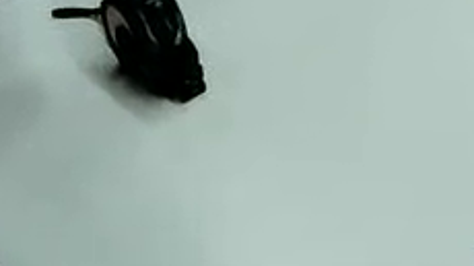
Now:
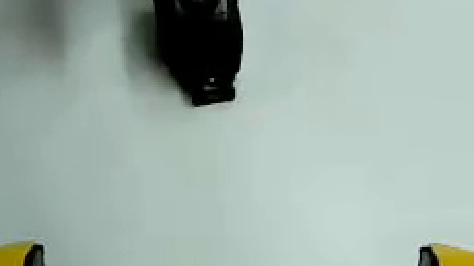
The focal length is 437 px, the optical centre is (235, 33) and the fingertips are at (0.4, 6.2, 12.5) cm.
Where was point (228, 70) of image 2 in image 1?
[196, 72]
